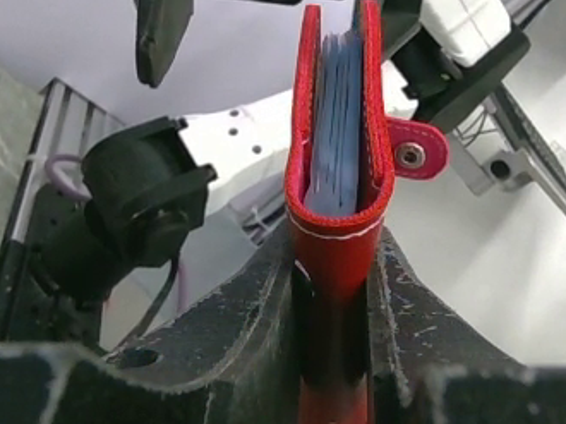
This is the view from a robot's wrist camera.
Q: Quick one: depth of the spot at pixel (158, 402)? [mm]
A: 44
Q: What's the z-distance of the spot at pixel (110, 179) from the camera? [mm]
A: 470
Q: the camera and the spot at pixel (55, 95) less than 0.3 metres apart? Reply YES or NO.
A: NO.
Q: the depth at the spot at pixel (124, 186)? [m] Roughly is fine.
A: 0.47
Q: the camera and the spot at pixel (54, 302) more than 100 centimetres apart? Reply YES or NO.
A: NO.
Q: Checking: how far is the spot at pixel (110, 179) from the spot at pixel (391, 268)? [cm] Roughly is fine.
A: 38
